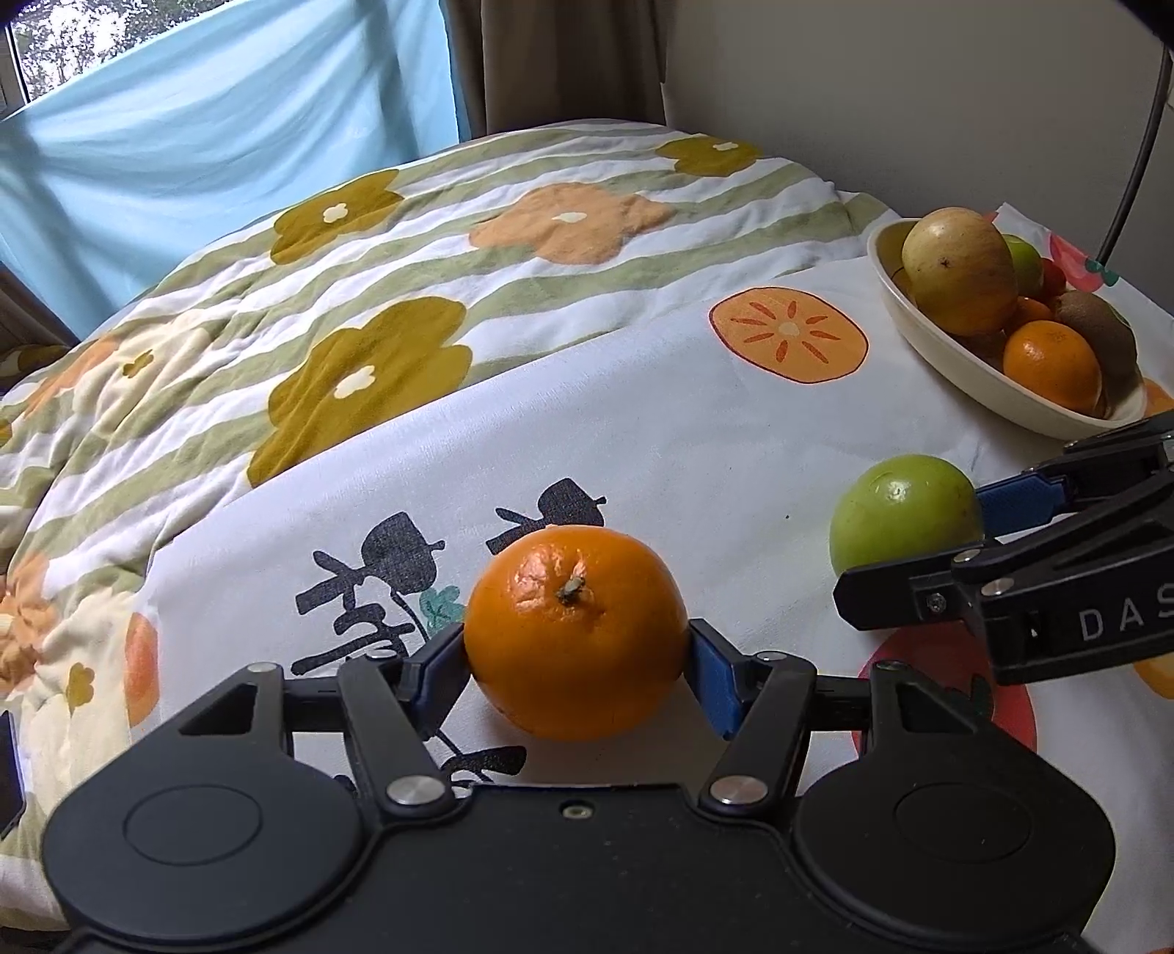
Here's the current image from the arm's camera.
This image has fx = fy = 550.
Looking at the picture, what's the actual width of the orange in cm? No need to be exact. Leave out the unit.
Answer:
5
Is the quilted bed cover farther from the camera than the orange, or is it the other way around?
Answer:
quilted bed cover
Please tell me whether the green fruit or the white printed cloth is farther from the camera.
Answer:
white printed cloth
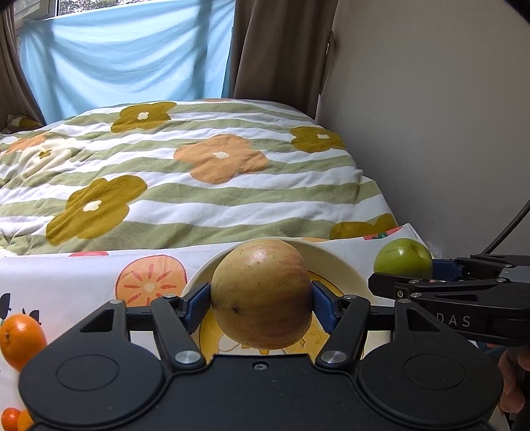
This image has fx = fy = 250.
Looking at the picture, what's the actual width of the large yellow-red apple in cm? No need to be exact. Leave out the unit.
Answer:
5
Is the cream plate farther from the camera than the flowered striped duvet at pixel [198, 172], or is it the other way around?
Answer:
flowered striped duvet
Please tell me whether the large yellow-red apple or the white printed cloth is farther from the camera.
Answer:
white printed cloth
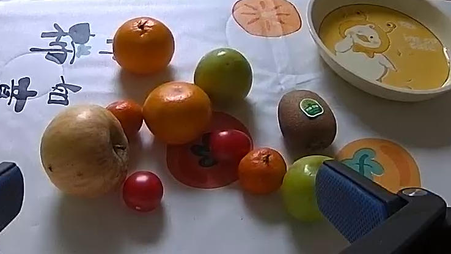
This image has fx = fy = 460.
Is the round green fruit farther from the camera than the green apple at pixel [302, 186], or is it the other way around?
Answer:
round green fruit
